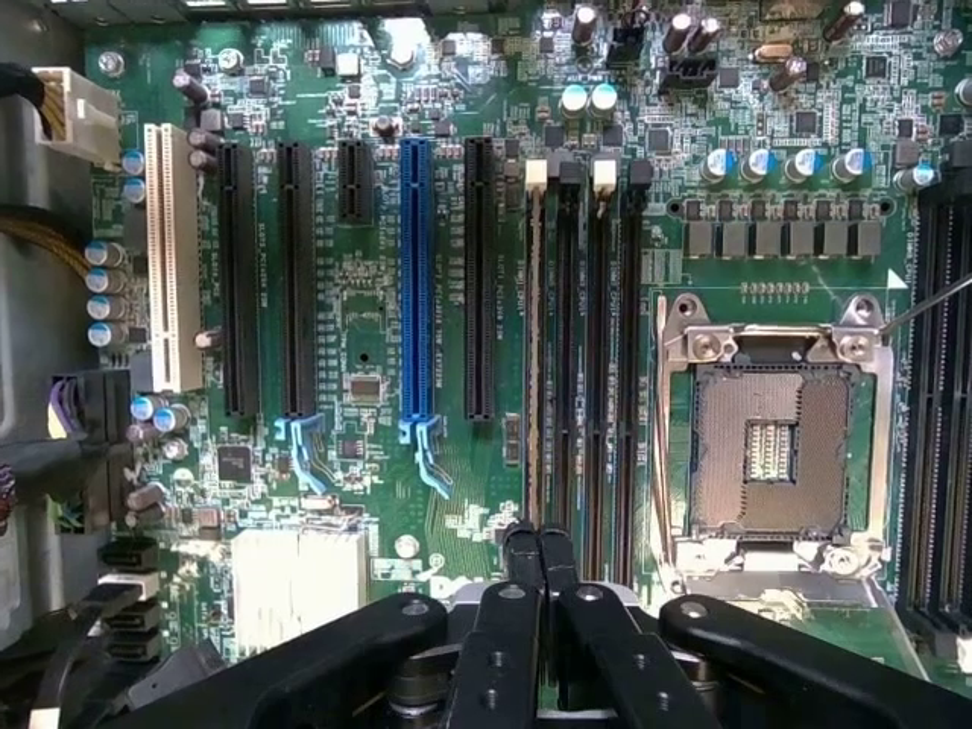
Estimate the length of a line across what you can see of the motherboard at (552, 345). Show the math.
Real span ≈ 27.1 cm
Edge pixels: (97, 345), (921, 345)
Apparent span = 921 - 97 = 824 px
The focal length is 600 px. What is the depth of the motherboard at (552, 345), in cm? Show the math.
Distance from the camera = focal length · real span / apparent span = 600 · 27.1 / 824 = 19.7 cm
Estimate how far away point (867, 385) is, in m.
0.193
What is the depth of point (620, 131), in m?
0.192
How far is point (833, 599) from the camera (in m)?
0.188
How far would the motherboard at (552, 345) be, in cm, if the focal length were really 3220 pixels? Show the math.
Distance from the camera = focal length · real span / apparent span = 3220 · 27.1 / 824 = 105.9 cm
